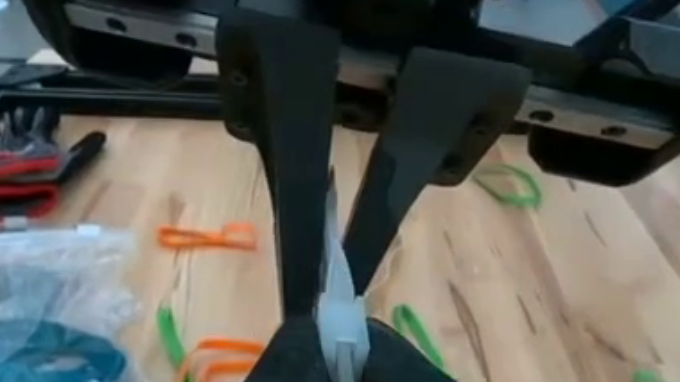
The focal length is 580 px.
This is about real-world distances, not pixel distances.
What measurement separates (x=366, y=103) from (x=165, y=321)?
0.24 m

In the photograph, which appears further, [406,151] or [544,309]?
[544,309]

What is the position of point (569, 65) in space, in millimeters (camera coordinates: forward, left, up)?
(162, -60, 33)

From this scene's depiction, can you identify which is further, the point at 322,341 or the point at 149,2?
the point at 149,2

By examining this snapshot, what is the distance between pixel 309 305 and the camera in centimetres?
13.4

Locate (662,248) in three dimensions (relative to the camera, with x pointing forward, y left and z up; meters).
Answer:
(0.458, -0.243, -0.045)

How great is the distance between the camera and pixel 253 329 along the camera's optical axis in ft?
1.16

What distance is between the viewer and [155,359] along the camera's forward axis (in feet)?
1.07

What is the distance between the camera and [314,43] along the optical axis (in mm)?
141

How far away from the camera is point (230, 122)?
171 millimetres

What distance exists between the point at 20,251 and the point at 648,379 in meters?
0.38

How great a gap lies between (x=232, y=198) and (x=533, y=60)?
1.143ft

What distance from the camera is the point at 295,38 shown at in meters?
0.14

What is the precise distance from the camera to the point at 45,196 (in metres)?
0.44

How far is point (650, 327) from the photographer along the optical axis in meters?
0.38

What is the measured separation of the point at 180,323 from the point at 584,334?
254 millimetres

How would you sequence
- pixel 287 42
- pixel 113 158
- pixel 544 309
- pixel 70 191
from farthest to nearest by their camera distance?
pixel 113 158 → pixel 70 191 → pixel 544 309 → pixel 287 42

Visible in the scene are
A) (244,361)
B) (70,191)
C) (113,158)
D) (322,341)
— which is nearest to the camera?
(322,341)

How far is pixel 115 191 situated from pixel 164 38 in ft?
1.13

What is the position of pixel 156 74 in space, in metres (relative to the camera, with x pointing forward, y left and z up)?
(0.189, 0.060, 0.038)

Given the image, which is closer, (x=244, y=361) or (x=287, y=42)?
(x=287, y=42)

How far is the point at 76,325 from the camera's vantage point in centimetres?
31.8

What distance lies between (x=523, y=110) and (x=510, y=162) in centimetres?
40.3
